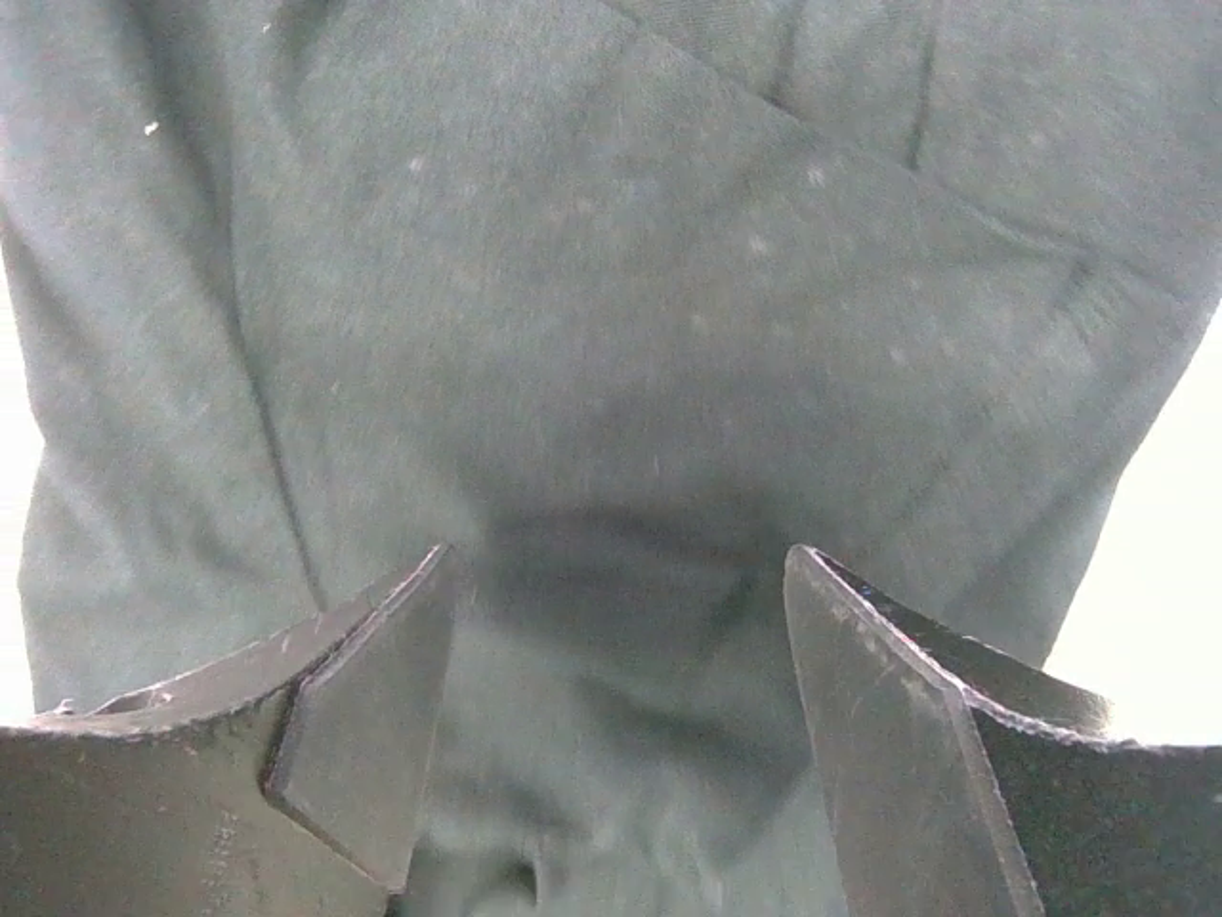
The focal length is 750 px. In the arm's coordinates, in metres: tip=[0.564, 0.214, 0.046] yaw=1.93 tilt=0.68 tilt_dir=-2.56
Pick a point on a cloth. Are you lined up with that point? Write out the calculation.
Cloth: at (611, 287)
Going straight down, the gripper lands at: (637, 529)
Error right in the picture ≈ -0.005 m
Error up in the picture ≈ 0.053 m
Picture right, in the arm's axes = (cos(yaw), sin(yaw)) = (cos(1.93), sin(1.93)) = (-0.352, 0.936)
Picture up, in the arm's axes = (-sin(yaw), cos(yaw)) = (-0.936, -0.352)
Move = error right × picture right + error up × picture up = -0.005 × (-0.352, 0.936) + 0.053 × (-0.936, -0.352) = (-0.048, -0.023) m
New position = tip + move = (0.564, 0.214) + (-0.048, -0.023) = (0.516, 0.191) m
Length of the move = √((-0.048)² + (-0.023)²) = 0.053 m
Lined up (within 0.02 m)? 0.053 ≥ 0.02, so no
